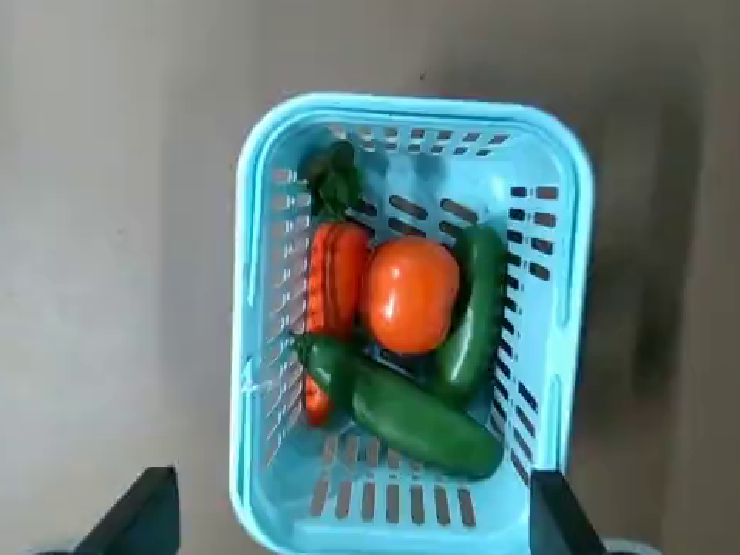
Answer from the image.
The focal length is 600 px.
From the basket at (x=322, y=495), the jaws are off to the right as seen in the photo.
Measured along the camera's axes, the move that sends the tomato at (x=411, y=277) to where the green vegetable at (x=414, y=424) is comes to 0.3 cm to the right, 10.6 cm down and 0.8 cm forward.
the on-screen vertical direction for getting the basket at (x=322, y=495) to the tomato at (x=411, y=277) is up
